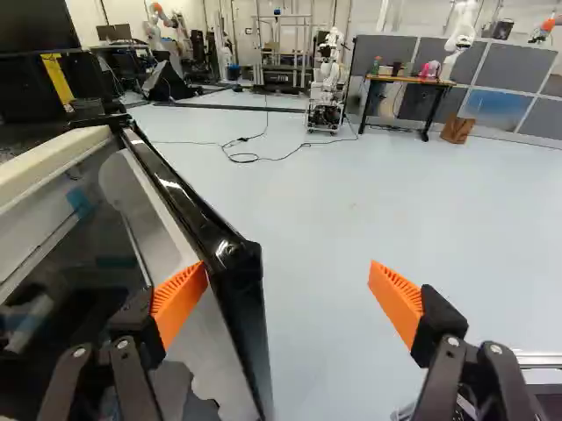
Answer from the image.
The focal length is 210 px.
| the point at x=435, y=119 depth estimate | 10.3 ft |
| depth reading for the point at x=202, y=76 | 21.3 ft |
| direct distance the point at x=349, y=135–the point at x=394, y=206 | 5.7 ft |
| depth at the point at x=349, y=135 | 9.8 ft |
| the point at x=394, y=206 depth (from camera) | 5.4 ft |
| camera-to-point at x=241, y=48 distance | 23.7 ft |
